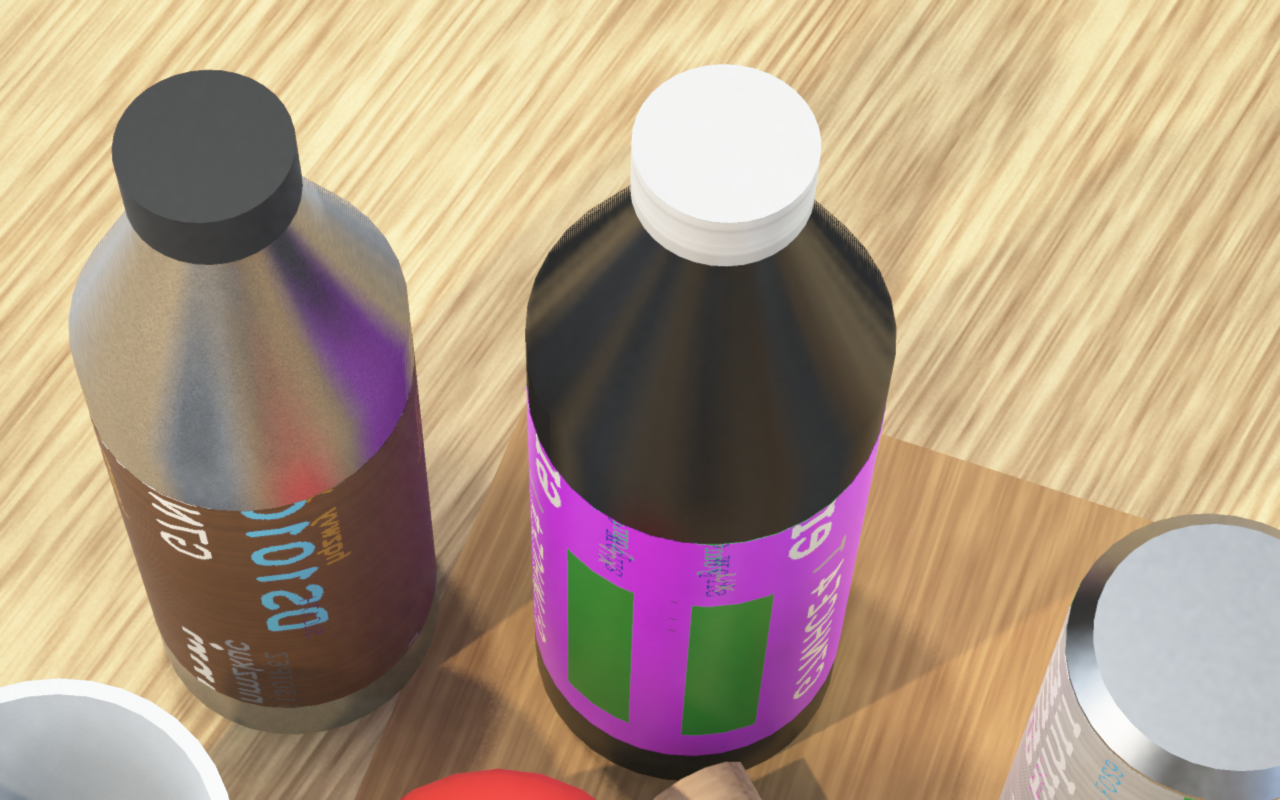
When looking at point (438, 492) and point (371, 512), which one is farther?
point (438, 492)

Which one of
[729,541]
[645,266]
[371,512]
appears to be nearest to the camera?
[645,266]

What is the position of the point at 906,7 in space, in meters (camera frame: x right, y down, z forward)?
(0.066, -0.097, 0.702)

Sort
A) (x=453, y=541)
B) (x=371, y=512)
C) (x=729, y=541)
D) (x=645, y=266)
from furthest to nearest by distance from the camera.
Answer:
(x=453, y=541) → (x=371, y=512) → (x=729, y=541) → (x=645, y=266)

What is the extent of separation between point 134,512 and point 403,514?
52mm

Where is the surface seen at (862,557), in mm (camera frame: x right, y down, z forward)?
(49, 35, 630)

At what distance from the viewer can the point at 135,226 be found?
1.535 ft

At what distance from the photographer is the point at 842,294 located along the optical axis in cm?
48.0

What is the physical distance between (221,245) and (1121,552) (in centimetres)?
16.0

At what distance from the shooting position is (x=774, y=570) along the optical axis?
517mm

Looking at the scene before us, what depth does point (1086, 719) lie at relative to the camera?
0.473m

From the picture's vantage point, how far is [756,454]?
18.93 inches

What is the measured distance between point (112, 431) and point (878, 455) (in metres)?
0.202

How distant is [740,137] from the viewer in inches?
17.67

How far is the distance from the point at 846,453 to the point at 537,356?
0.056 meters

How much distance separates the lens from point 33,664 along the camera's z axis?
61.4 cm

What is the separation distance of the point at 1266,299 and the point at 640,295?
24.5 cm

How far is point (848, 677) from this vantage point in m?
0.616

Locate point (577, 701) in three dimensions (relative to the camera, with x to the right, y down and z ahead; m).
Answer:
(-0.013, 0.063, 0.590)

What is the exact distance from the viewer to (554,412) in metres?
0.491

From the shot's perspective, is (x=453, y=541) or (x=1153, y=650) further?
(x=453, y=541)

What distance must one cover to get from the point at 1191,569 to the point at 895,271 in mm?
196
